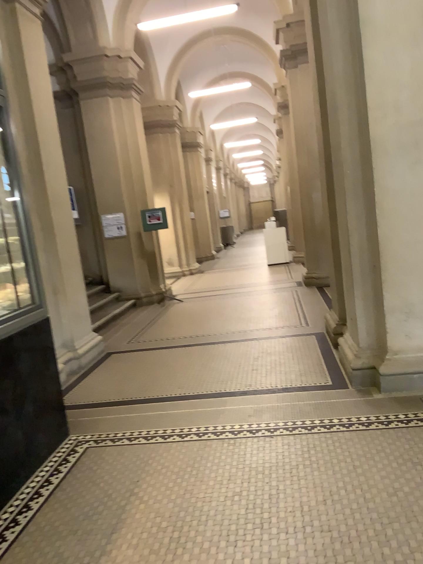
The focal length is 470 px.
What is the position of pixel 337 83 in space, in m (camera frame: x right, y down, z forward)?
(0.95, -1.49, 3.56)

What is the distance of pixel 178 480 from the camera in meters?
2.71

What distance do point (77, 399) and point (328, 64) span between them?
3.53 metres

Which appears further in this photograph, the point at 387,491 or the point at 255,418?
the point at 255,418

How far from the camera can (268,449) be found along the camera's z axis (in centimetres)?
294

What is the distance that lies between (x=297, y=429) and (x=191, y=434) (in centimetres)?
73

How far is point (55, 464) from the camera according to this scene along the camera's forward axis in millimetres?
3064

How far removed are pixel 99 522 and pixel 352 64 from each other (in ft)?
11.2

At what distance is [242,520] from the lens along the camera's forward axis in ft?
7.48

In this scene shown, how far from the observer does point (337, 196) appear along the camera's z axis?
379cm

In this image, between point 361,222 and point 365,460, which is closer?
point 365,460

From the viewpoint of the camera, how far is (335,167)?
12.2 ft

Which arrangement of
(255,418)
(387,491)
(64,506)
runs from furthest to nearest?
(255,418), (64,506), (387,491)

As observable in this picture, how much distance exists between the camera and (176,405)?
383 centimetres

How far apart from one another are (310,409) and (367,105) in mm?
2262

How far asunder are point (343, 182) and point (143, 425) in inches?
95.4

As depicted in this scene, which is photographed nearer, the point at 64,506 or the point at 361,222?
the point at 64,506

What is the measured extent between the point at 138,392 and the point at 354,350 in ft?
6.31

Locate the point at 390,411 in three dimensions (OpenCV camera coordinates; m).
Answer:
(1.22, 0.90, 3.20)

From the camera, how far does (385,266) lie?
349 cm

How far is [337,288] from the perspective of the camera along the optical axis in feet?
13.7

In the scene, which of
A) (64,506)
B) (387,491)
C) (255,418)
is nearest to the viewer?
(387,491)

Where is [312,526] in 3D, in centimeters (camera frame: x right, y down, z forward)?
(47, 114, 217)
